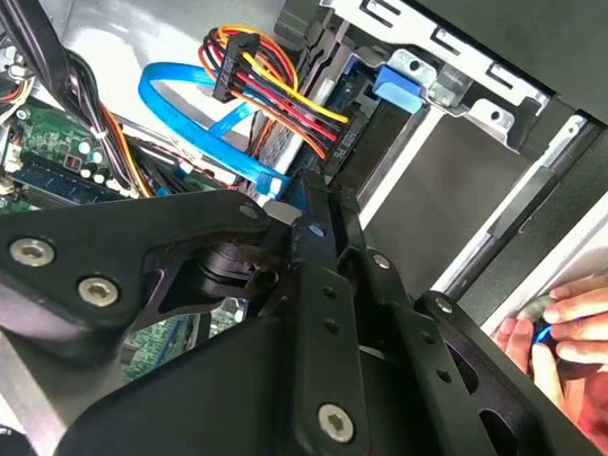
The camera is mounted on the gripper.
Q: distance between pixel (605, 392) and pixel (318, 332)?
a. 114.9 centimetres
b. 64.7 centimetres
b
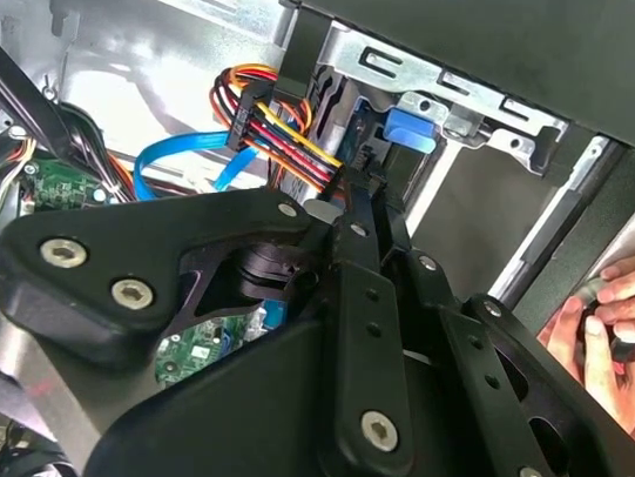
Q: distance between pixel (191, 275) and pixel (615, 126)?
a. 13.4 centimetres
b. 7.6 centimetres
a
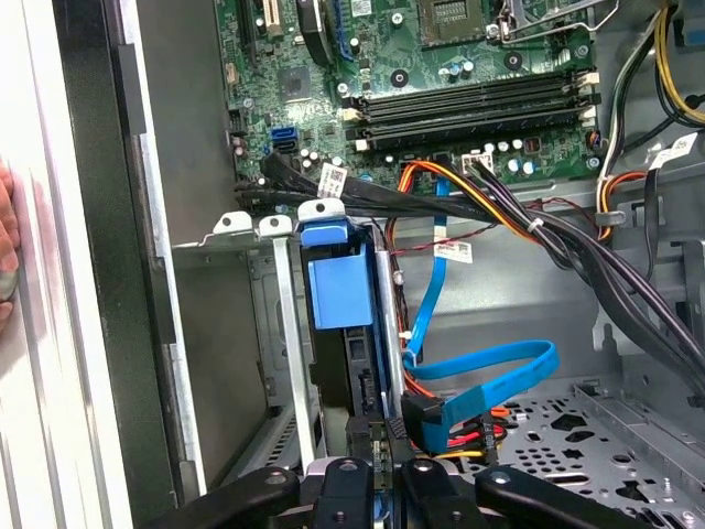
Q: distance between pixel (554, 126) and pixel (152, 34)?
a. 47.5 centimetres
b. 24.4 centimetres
b
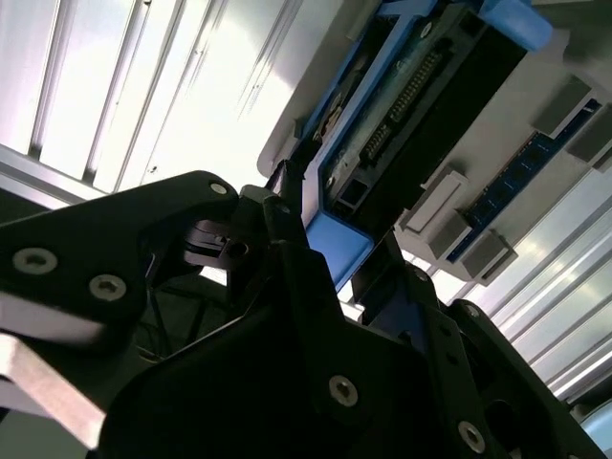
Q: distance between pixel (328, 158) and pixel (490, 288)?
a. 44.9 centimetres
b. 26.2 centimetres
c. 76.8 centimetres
b
